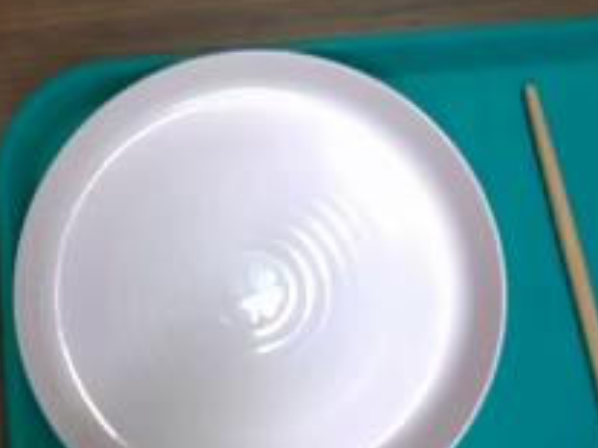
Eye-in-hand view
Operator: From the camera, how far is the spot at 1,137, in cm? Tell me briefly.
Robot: In this image, the depth of the spot at 1,137 is roughly 37.6 centimetres.
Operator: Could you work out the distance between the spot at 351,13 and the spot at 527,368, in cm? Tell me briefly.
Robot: The estimated distance from the spot at 527,368 to the spot at 351,13 is 16.0 centimetres.
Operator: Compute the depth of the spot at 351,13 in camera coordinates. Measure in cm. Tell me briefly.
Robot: The camera sees the spot at 351,13 at a depth of 40.1 centimetres.
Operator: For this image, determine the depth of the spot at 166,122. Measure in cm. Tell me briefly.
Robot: Along the camera's viewing axis, the spot at 166,122 is 37.4 centimetres out.
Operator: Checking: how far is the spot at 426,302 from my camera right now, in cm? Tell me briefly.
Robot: The spot at 426,302 sits 38.8 centimetres from the camera.
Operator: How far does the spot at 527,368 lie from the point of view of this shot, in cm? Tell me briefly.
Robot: The camera is separated from the spot at 527,368 by 39.9 centimetres.
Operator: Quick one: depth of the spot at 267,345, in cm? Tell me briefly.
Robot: In this image, the depth of the spot at 267,345 is roughly 38.1 centimetres.
